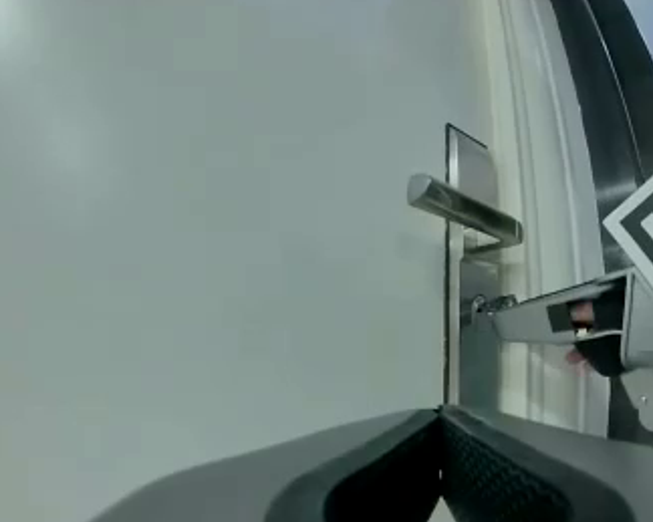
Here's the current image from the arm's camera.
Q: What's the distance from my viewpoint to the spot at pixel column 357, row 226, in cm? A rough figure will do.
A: 23 centimeters
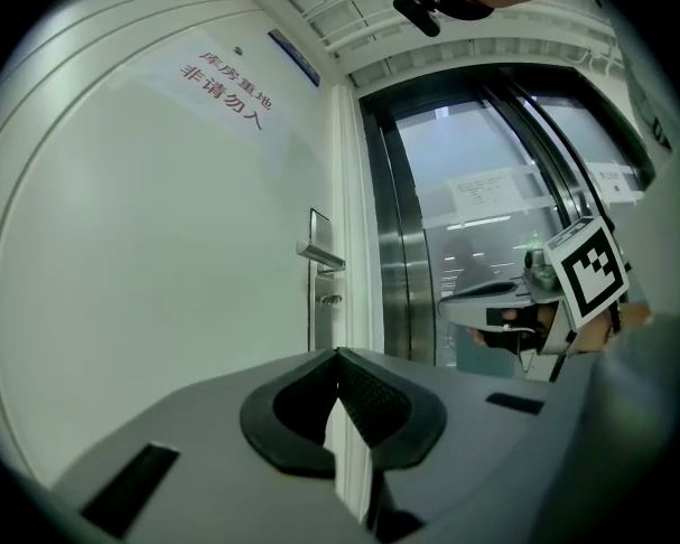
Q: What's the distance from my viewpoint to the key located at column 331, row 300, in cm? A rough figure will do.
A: 34 centimeters
